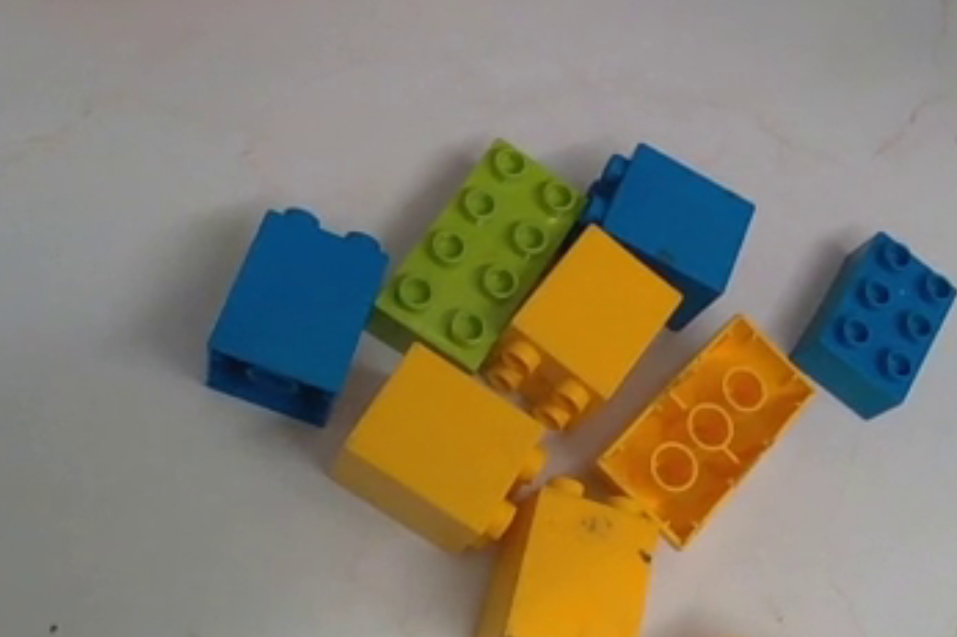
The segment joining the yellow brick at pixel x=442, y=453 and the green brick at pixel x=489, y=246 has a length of 6.3 centimetres.
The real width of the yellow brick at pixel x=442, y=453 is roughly 3.9 centimetres.
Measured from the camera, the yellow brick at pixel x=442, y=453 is 25.4 centimetres away.
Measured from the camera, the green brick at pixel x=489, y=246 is 29.0 centimetres away.
